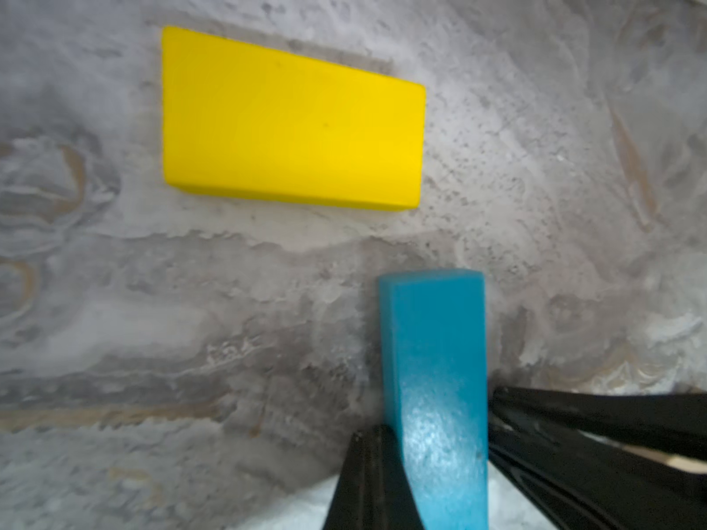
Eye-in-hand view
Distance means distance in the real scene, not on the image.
[request] distance between the point at x=214, y=123 and the point at x=453, y=513? Tell me briefly.
[reply] Roughly 11.5 cm.
[request] distance between the point at x=370, y=376 and the point at x=640, y=406? Tell me briefly.
[reply] Roughly 7.5 cm.
[request] distance between the point at x=347, y=390 and the point at x=580, y=433? Tell me briefly.
[reply] Roughly 7.2 cm.
[request] Does the point at x=580, y=433 sit beyond the 5 cm mark from the camera? Answer yes or no.
[reply] Yes
[request] The point at x=640, y=406 is how far from the camera? Tell me briefly.
[reply] Around 7.5 cm.
[request] Estimate how far from the lens the point at x=370, y=376 is. Answer in a sentence.
[reply] That's 9.4 cm.
